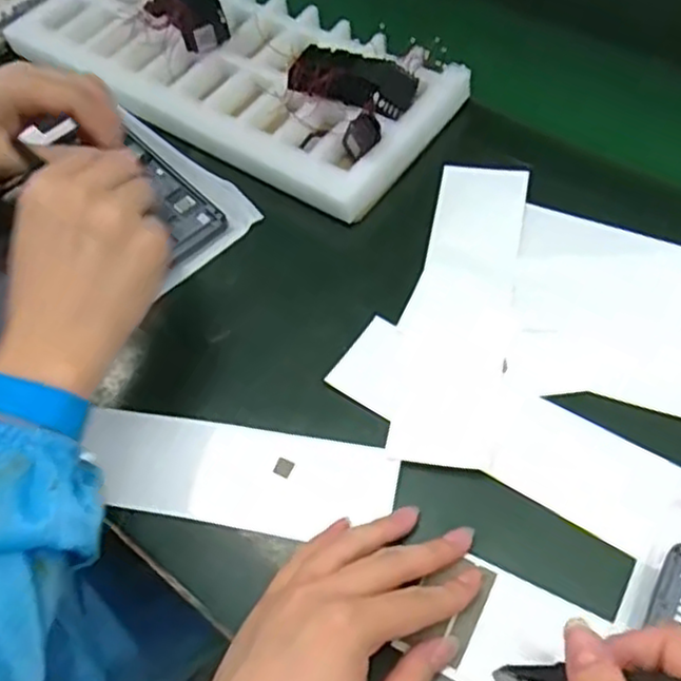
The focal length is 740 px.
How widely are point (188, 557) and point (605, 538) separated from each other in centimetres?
21.8

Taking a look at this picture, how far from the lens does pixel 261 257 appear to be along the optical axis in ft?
1.591

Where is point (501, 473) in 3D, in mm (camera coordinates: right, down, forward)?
(85, 71, 393)

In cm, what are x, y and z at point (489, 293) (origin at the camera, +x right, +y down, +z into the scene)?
(9.3, -2.9, 46.1)

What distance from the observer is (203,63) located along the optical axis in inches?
22.43

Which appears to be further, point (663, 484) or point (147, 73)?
point (147, 73)

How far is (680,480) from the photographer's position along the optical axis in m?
0.385

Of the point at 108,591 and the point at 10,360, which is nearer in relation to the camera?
the point at 10,360

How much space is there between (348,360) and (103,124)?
22.9 cm

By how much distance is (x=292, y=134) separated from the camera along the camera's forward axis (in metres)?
0.530

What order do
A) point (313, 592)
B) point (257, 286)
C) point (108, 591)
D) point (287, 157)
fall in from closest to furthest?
point (313, 592)
point (257, 286)
point (287, 157)
point (108, 591)

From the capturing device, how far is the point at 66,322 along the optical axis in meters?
0.365

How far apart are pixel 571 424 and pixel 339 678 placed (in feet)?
0.621

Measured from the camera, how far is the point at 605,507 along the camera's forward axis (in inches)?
14.98

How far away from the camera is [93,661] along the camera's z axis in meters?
0.594

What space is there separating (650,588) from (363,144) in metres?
0.320

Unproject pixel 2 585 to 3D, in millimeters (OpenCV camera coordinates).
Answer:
(-143, 104, 316)

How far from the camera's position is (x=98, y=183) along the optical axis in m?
0.376

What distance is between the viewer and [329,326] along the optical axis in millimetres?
450

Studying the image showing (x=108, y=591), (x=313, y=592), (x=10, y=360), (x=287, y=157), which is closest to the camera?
(x=313, y=592)

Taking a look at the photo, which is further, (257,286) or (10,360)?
(257,286)

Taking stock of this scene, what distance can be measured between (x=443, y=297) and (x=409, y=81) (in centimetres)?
17.0

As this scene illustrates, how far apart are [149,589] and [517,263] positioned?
1.276ft
